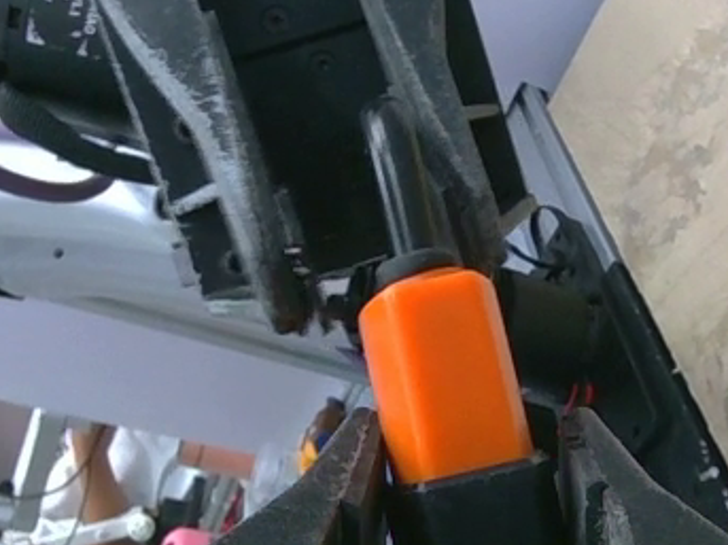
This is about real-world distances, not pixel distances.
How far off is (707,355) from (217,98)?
33.3 centimetres

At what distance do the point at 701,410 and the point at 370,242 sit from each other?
0.271 meters

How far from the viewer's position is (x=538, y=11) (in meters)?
0.715

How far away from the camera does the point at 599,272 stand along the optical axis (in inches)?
21.23

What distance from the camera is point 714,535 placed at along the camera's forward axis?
8.8 centimetres

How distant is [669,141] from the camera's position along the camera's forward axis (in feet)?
1.710

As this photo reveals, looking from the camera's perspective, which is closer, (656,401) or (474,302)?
(474,302)

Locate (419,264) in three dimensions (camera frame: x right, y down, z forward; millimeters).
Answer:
(8, -1, 122)

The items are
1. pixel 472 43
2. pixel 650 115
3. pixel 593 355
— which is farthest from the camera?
pixel 650 115

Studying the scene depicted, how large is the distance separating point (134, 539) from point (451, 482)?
166.9 cm

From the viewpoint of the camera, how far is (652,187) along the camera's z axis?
0.524 meters

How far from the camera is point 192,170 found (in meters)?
0.203

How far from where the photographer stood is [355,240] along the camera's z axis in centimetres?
21.1

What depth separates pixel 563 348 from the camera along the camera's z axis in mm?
496

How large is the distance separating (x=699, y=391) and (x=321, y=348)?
0.469 meters

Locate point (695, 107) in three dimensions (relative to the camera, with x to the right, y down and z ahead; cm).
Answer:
(18.6, -9.3, 50.4)

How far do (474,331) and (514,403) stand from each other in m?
0.011

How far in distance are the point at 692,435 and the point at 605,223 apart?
0.184 meters

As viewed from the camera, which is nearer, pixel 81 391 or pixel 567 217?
pixel 567 217

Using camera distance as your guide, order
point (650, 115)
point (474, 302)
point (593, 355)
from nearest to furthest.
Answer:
point (474, 302) → point (593, 355) → point (650, 115)

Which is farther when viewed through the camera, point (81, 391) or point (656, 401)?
point (81, 391)

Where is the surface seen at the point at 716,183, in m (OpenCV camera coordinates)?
(0.184, -0.047, 0.464)

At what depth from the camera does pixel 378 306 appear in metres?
0.120
